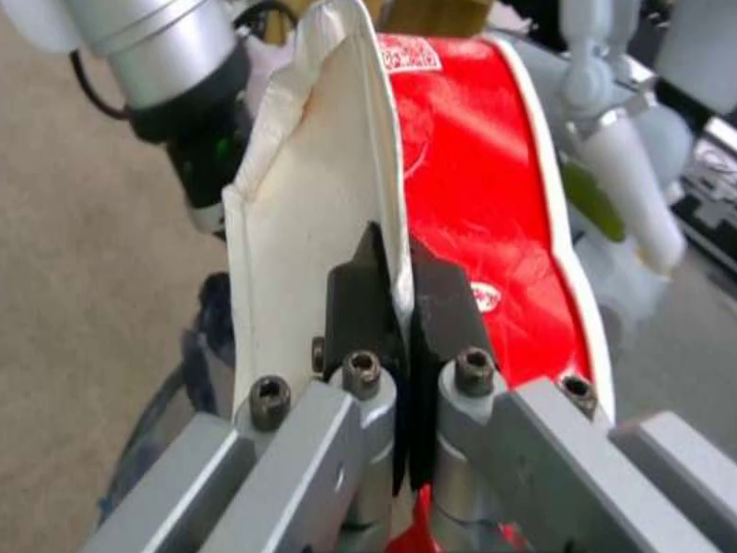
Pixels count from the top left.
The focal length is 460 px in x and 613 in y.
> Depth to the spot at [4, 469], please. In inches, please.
19.1 in
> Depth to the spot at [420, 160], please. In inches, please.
6.1 in
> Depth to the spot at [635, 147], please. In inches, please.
33.9 in
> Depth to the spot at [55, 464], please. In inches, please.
20.1 in
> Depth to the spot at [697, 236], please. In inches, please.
91.4 in
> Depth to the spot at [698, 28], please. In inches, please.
34.5 in
